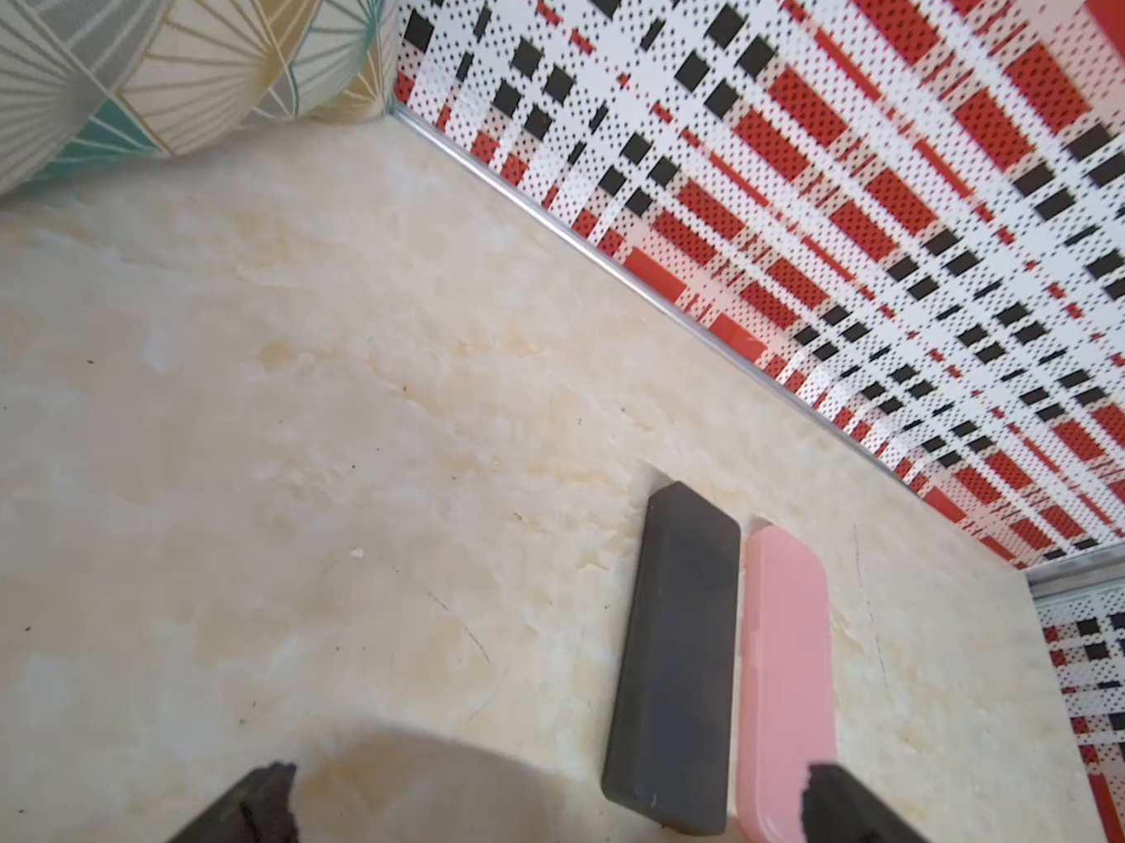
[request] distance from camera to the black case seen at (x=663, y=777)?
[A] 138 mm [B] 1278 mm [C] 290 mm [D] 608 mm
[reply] C
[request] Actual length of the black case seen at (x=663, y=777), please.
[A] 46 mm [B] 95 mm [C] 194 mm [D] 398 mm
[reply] C
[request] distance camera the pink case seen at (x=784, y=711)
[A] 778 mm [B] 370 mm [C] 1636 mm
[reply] B
